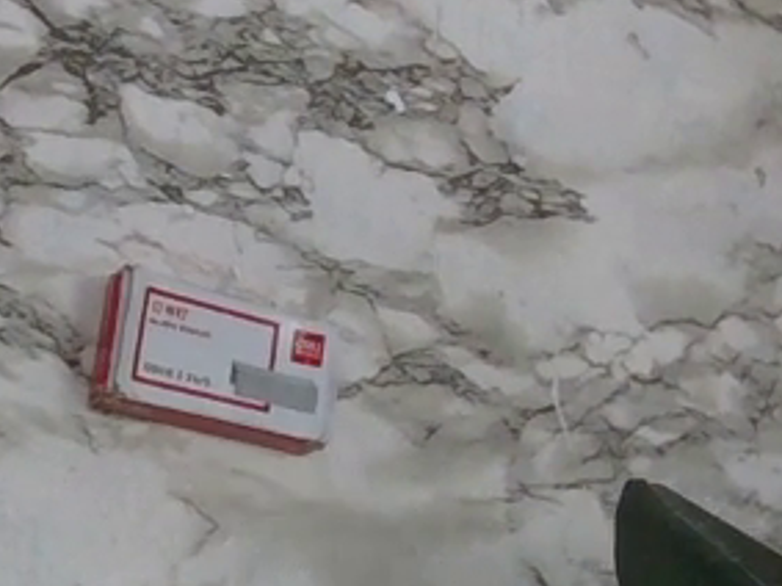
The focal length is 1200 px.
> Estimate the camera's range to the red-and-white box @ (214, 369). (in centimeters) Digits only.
33.3
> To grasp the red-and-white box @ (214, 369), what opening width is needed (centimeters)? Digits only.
3.8
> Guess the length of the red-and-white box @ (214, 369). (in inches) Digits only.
2.8
